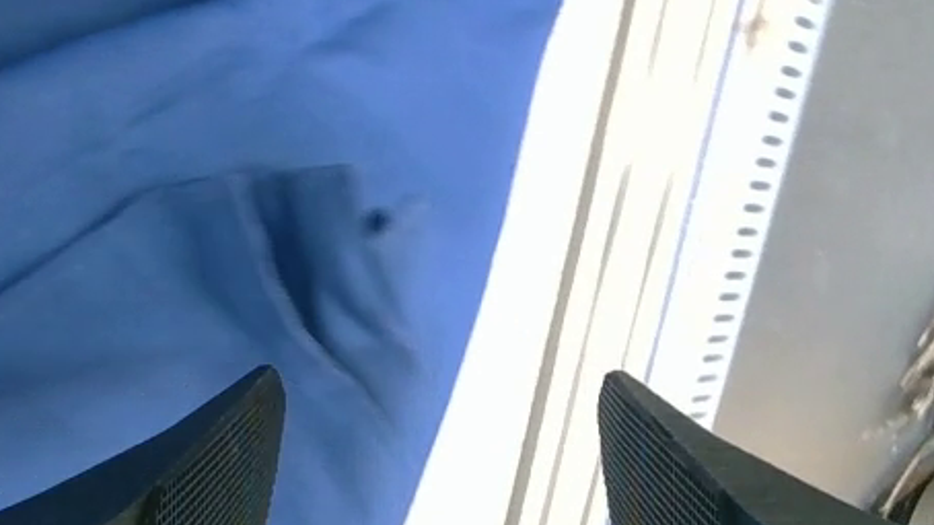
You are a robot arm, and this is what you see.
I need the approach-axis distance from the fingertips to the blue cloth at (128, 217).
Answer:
Approx. 4.1 centimeters.
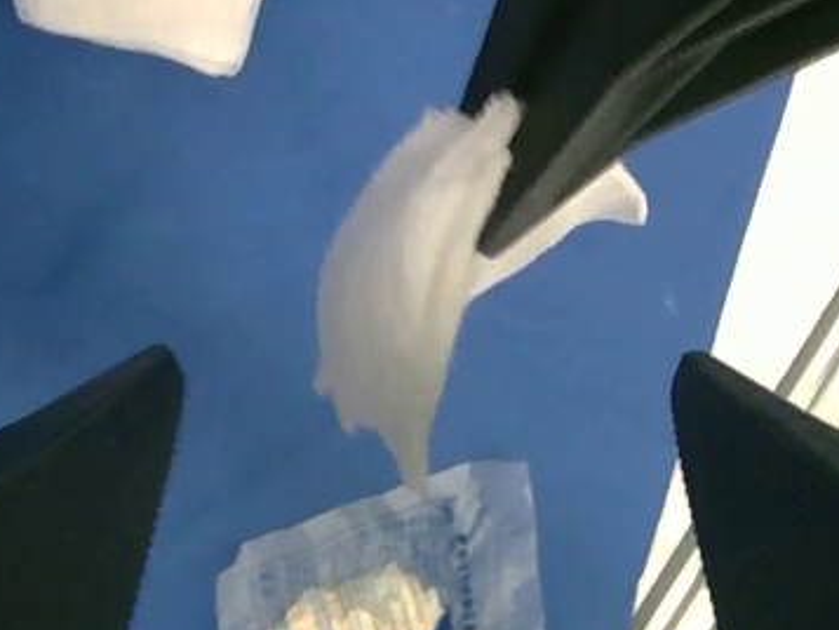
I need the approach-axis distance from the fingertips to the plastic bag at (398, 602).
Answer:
Approx. 4.5 centimeters.
